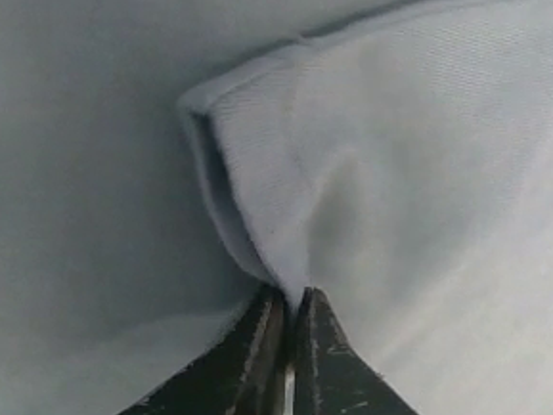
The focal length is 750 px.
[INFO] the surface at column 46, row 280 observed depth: 5.6 inches.
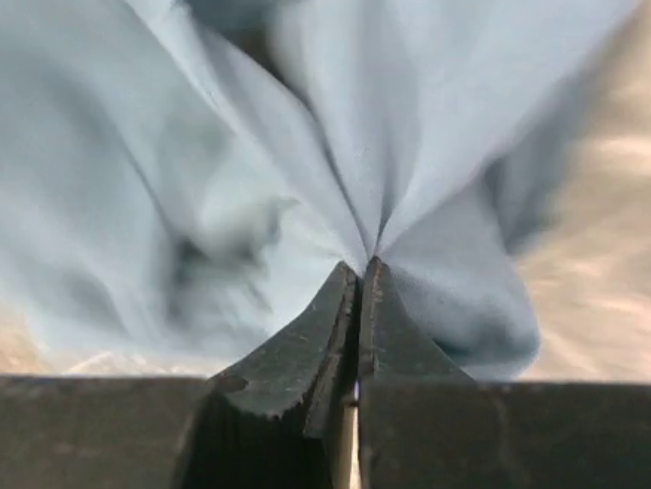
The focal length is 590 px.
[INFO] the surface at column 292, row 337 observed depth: 3.8 inches.
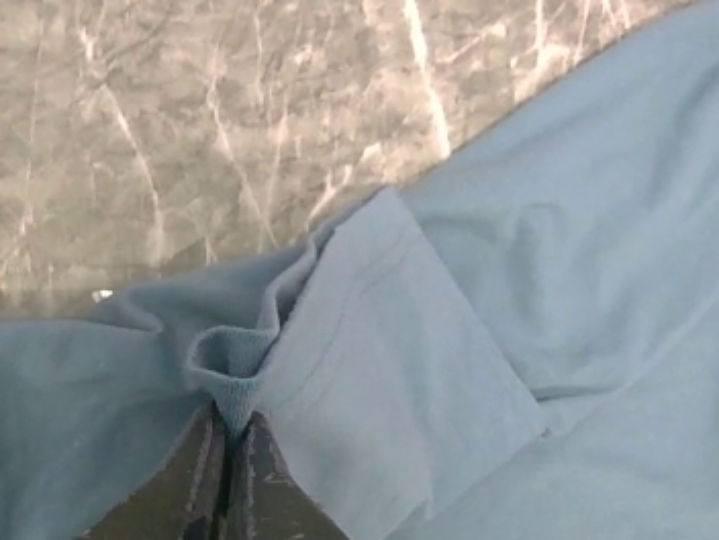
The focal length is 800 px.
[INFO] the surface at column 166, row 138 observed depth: 11.3 inches.
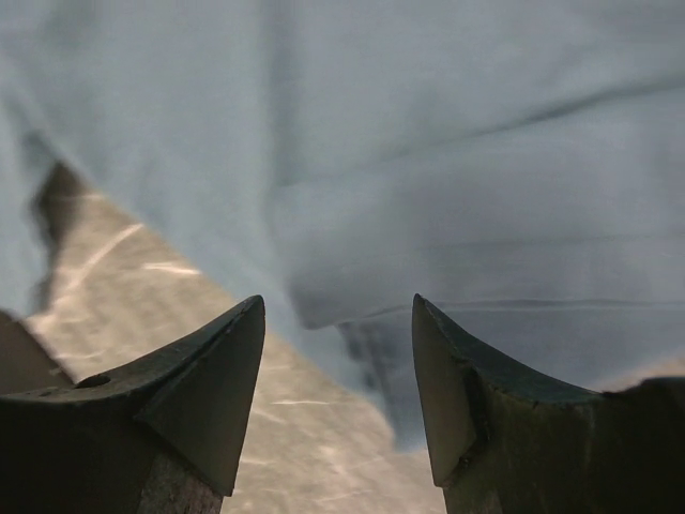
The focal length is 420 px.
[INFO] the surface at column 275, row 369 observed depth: 8.1 inches.
